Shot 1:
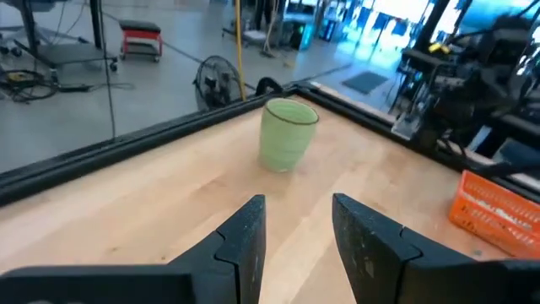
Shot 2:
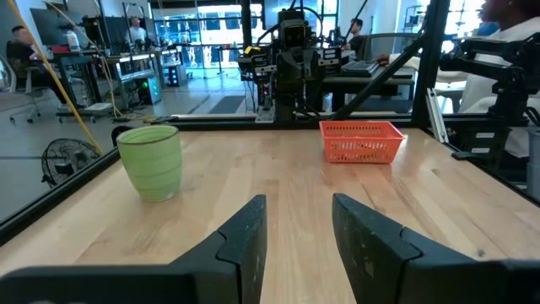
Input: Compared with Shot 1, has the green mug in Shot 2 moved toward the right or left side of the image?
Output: left
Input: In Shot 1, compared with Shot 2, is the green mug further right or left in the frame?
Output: right
